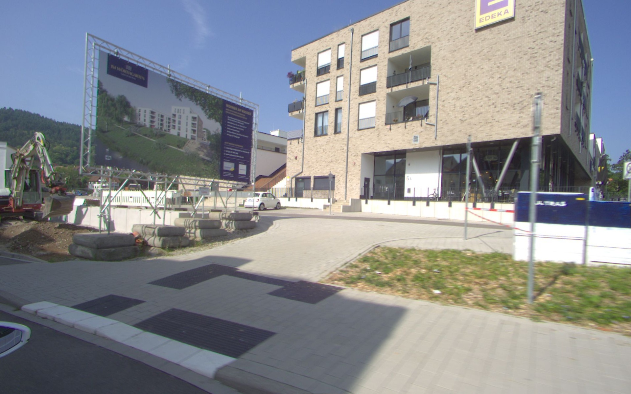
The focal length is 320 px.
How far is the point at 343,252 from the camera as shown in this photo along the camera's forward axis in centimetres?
760

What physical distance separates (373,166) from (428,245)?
23.8m

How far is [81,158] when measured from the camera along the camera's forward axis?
834 cm

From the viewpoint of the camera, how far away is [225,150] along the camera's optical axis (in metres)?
12.6

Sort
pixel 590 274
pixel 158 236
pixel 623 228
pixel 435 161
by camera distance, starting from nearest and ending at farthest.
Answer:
pixel 590 274
pixel 623 228
pixel 158 236
pixel 435 161

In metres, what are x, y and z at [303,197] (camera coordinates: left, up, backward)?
(1.14, 0.44, -29.18)

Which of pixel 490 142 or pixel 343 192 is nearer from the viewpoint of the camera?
pixel 490 142

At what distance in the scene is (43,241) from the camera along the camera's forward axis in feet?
41.4

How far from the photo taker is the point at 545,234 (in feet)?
20.8

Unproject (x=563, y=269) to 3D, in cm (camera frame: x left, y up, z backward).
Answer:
(-427, -109, -556)

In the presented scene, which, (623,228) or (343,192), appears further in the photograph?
(343,192)

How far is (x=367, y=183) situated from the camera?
31.0m

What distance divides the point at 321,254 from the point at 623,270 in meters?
5.71

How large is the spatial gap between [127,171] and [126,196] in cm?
1340

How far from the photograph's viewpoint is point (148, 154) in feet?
32.7

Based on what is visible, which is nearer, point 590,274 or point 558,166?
point 590,274

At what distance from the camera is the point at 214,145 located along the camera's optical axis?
12.1 metres

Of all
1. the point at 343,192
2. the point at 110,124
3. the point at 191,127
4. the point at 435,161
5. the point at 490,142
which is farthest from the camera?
the point at 343,192

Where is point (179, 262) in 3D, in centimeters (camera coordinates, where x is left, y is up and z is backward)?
(307, -130, -729)

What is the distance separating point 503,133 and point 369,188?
1238 cm

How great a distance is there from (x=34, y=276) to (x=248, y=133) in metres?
8.81

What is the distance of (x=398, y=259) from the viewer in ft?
22.3

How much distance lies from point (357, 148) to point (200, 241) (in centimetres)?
2198
